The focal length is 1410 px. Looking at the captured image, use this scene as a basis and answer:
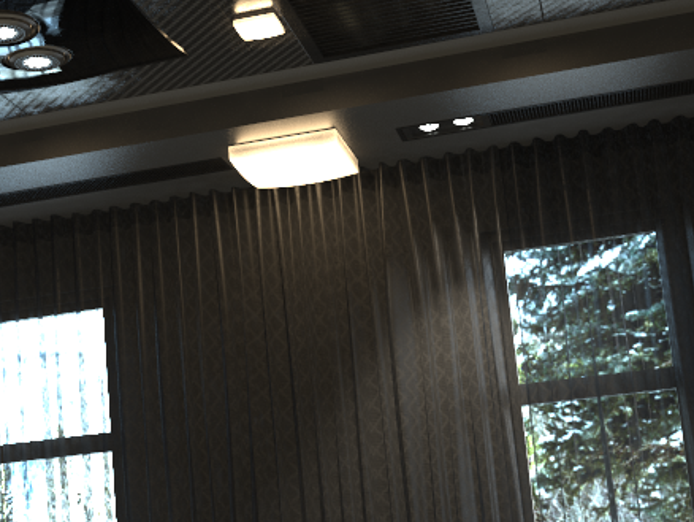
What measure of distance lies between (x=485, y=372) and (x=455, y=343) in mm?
192

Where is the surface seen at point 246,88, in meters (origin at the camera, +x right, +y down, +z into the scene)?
(-0.44, -0.75, 6.15)

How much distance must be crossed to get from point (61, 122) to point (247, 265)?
1159 millimetres

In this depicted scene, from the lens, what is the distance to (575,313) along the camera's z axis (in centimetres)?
655

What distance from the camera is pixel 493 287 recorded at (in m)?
6.62

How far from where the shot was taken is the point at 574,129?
669cm

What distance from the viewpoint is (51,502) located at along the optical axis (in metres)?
6.71

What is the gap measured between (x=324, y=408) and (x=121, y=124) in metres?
1.64

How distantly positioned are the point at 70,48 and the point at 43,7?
1.02ft

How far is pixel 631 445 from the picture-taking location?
251 inches

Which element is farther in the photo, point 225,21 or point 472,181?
point 472,181

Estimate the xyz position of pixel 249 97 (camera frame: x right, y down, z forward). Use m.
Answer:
(-0.43, -0.71, 6.18)

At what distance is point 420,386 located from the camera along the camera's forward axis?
659 centimetres

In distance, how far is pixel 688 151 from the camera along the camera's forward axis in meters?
6.49

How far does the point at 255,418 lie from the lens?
6.62m

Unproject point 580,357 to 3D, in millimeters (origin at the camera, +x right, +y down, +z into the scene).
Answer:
(1065, 445, 6512)

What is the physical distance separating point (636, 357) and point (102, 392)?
99.5 inches

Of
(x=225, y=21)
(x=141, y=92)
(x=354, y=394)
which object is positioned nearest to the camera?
(x=225, y=21)

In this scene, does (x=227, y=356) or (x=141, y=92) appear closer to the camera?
(x=141, y=92)

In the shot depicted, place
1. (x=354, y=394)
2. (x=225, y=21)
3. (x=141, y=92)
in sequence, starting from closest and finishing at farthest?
1. (x=225, y=21)
2. (x=141, y=92)
3. (x=354, y=394)

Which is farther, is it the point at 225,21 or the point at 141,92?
the point at 141,92

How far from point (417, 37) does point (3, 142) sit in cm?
196

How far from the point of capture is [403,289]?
6661 millimetres
